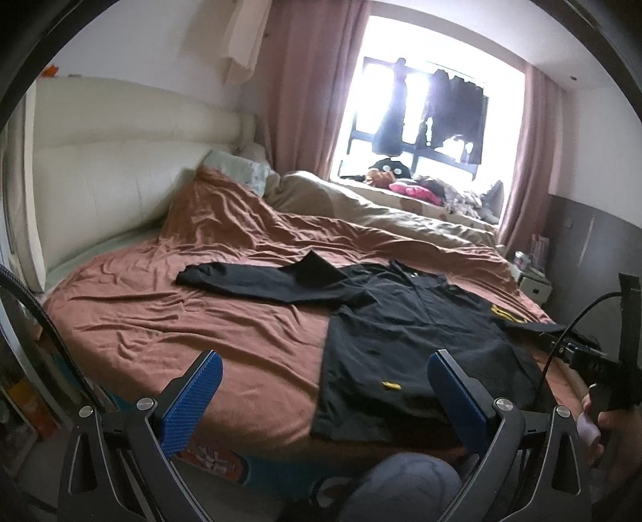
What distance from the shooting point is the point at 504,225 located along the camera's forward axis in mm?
1528

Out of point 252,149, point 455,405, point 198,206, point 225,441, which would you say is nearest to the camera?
point 455,405

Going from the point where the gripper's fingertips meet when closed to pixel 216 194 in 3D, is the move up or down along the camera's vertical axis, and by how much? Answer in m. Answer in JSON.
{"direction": "up", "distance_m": 0.360}

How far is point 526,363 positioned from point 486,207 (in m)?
1.84

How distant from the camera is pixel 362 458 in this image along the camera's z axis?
270 mm

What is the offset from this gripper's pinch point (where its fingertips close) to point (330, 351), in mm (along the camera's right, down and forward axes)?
(14, 100, 304)

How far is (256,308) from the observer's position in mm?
525

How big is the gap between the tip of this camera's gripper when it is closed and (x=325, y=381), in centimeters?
26.8

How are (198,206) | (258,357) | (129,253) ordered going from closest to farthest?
(258,357)
(129,253)
(198,206)

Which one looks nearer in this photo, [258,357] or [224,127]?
[258,357]

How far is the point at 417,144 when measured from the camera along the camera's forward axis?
1857 millimetres

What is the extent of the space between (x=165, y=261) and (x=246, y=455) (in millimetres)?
619

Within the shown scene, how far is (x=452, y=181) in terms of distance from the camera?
195.1cm

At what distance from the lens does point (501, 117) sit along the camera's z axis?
5.027ft

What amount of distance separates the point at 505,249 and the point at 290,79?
1.95 meters

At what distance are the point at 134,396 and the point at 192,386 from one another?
34.1 cm

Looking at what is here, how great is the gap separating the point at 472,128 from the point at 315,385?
231.4 centimetres

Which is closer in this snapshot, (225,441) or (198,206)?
(225,441)

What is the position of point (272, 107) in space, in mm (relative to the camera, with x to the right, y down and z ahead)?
(-311, -1058, 1269)

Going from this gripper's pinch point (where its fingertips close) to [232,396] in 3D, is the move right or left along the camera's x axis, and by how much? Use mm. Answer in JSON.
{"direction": "left", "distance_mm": 128}

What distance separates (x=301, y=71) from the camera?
1147 millimetres

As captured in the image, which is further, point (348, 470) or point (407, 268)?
point (407, 268)

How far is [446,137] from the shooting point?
1688 mm

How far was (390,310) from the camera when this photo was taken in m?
0.61

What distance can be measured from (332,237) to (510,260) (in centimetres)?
154.6

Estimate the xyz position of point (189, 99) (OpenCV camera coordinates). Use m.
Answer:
(-0.682, -0.912, 0.892)

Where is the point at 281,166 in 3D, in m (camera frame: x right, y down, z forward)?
(-0.257, -0.685, 1.424)
